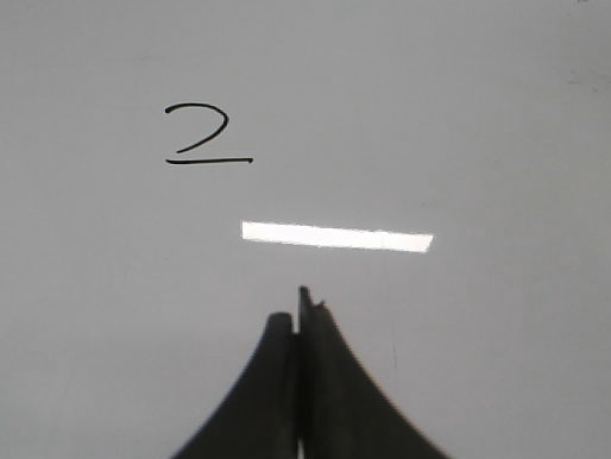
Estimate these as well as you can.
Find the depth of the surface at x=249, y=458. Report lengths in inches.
Around 2.7 in.
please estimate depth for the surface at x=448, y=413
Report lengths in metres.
Around 0.355 m.
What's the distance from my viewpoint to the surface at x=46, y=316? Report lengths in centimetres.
Around 36.5 cm.
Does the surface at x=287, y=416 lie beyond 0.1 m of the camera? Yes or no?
No.
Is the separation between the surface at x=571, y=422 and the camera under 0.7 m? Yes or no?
Yes.
